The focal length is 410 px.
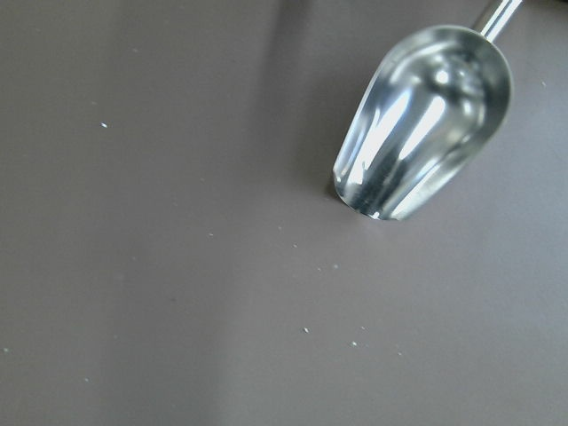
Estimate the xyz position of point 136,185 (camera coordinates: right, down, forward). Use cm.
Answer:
(-11.5, -2.1, 31.8)

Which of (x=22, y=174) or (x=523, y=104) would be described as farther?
(x=523, y=104)

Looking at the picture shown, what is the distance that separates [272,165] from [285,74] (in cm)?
7.4

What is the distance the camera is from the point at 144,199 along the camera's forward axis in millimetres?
318

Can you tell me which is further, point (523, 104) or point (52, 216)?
point (523, 104)

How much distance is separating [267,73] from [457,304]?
0.239 metres

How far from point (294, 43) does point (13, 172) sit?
0.785ft

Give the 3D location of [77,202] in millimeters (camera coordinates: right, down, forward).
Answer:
(-160, -7, 316)

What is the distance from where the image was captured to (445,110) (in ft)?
0.994

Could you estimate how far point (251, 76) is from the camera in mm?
325

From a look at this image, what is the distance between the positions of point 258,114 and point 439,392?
0.265 meters

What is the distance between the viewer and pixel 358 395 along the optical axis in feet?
1.062

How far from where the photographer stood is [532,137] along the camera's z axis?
335 mm

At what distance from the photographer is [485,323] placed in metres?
0.330

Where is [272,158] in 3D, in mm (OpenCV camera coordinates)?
(-10, -42, 324)

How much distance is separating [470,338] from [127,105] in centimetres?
32.9

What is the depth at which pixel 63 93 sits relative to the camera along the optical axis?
12.48 inches

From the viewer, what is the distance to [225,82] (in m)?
0.324

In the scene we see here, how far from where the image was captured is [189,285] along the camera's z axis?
1.046 feet

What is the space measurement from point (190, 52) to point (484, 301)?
1.007 feet
